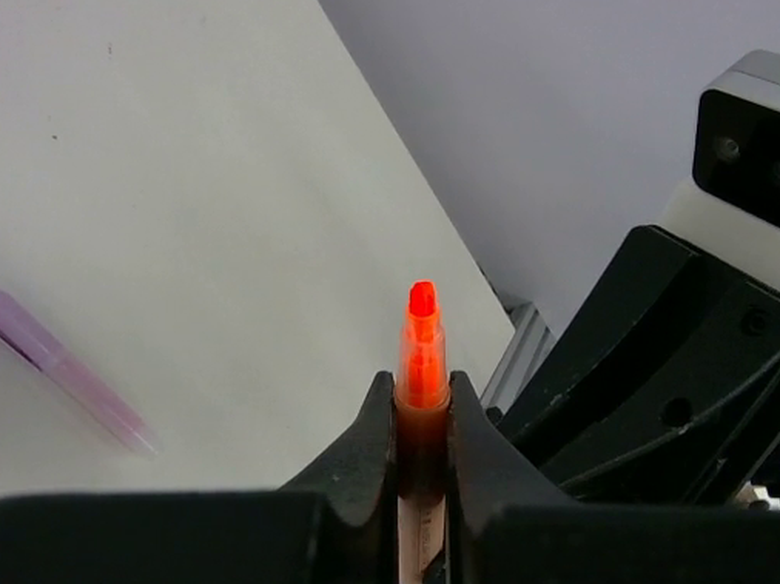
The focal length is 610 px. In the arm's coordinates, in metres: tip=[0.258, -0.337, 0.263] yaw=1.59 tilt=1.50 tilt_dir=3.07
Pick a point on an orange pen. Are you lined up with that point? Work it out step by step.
Orange pen: pixel (423, 395)
Going straight down, the gripper lands at: (30, 535)
Error right in the image ≈ -0.022 m (measured parallel to the ground, though from here the point appears right of the landing spot)
Error up in the image ≈ -0.017 m (measured parallel to the ground, though from here the point appears above the landing spot)
Image right, in the arm's axes = (cos(yaw), sin(yaw)) = (cos(1.59), sin(1.59)) = (-0.019, 1.000)
Image up, in the arm's axes = (-sin(yaw), cos(yaw)) = (-1.000, -0.019)
Move = error right × image right + error up × image up = -0.022 × (-0.019, 1.000) + (-0.017) × (-1.000, -0.019) = (0.017, -0.022) m
Goal = tip + move = (0.258, -0.337) + (0.017, -0.022) = (0.275, -0.359) m
Distance to move = √(0.017² + (-0.022)²) = 0.028 m
Lined up (within 0.02 m)? 0.028 ≥ 0.02, so no
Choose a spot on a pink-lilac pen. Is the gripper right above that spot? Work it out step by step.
Pink-lilac pen: pixel (0, 313)
Going straight down, the gripper lands at: (30, 535)
Error right in the image ≈ -0.051 m
Error up in the image ≈ 0.094 m
Image right, in the arm's axes = (cos(yaw), sin(yaw)) = (cos(1.59), sin(1.59)) = (-0.019, 1.000)
Image up, in the arm's axes = (-sin(yaw), cos(yaw)) = (-1.000, -0.019)
Move = error right × image right + error up × image up = -0.051 × (-0.019, 1.000) + 0.094 × (-1.000, -0.019) = (-0.093, -0.053) m
Goal = tip + move = (0.258, -0.337) + (-0.093, -0.053) = (0.165, -0.390) m
Distance to move = √((-0.093)² + (-0.053)²) = 0.107 m
Lined up (within 0.02 m)? 0.107 ≥ 0.02, so no
